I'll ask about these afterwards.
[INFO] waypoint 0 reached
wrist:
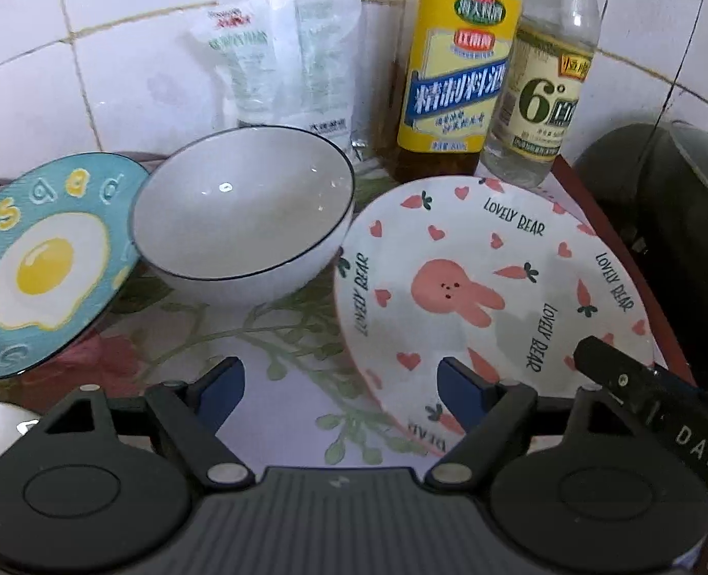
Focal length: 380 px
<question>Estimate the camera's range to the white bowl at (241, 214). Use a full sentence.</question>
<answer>In camera coordinates, the white bowl at (241, 214) has a depth of 8.6 inches.</answer>
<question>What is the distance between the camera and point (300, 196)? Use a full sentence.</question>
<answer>The camera depth at point (300, 196) is 8.5 inches.</answer>
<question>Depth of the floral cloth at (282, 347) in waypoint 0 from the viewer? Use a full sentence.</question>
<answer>The floral cloth at (282, 347) in waypoint 0 sits 7.9 inches from the camera.</answer>
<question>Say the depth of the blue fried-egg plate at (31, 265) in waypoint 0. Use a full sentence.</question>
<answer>The blue fried-egg plate at (31, 265) in waypoint 0 appears at a camera distance of 8.0 inches.</answer>
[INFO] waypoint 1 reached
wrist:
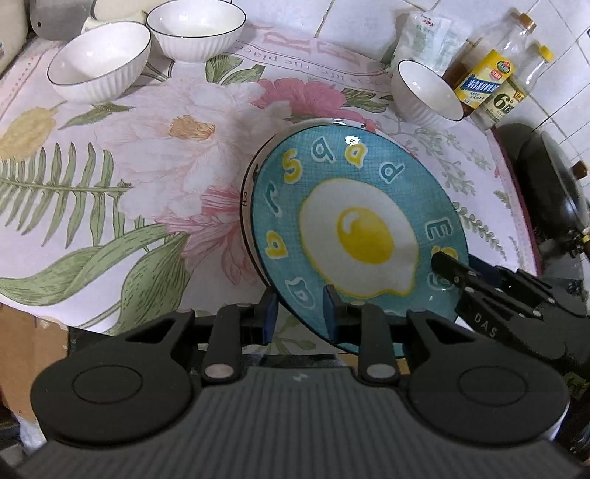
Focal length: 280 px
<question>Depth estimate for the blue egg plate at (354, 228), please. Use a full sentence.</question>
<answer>The picture puts the blue egg plate at (354, 228) at a depth of 8.5 inches.</answer>
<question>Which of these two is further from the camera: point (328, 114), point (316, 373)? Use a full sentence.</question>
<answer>Between point (328, 114) and point (316, 373), the greater distance from the camera belongs to point (328, 114).</answer>
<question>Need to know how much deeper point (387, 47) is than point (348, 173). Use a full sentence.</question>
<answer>Relative to the camera, point (387, 47) is deeper than point (348, 173) by 6.0 inches.</answer>
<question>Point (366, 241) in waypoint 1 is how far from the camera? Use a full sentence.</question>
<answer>In camera coordinates, point (366, 241) in waypoint 1 has a depth of 8.5 inches.</answer>
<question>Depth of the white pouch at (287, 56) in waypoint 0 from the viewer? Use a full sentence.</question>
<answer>Relative to the camera, the white pouch at (287, 56) in waypoint 0 sits at a depth of 8.6 inches.</answer>
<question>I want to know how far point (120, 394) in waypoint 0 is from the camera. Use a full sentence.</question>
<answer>Along the camera's viewing axis, point (120, 394) in waypoint 0 is 6.7 inches out.</answer>
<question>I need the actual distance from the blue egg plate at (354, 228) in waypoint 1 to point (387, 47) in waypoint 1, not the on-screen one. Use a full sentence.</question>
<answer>The direct distance between the blue egg plate at (354, 228) in waypoint 1 and point (387, 47) in waypoint 1 works out to 14.8 inches.</answer>
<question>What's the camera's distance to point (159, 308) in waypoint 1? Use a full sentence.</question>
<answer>Seen from the camera, point (159, 308) in waypoint 1 lies at a depth of 7.1 inches.</answer>
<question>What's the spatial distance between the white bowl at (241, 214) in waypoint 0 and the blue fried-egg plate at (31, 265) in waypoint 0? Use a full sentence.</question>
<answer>The 3D distance between the white bowl at (241, 214) in waypoint 0 and the blue fried-egg plate at (31, 265) in waypoint 0 comes to 6.7 inches.</answer>
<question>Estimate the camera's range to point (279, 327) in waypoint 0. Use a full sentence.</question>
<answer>The estimated depth of point (279, 327) in waypoint 0 from the camera is 8.1 inches.</answer>
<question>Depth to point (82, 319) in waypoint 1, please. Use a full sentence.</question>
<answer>The distance from the camera to point (82, 319) in waypoint 1 is 6.1 inches.</answer>
